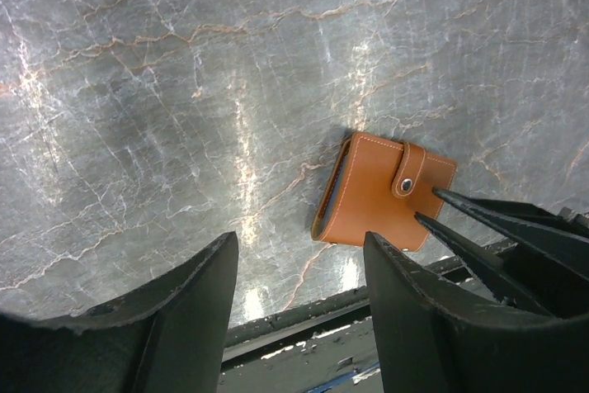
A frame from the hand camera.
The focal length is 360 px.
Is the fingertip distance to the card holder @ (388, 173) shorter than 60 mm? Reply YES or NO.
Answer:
NO.
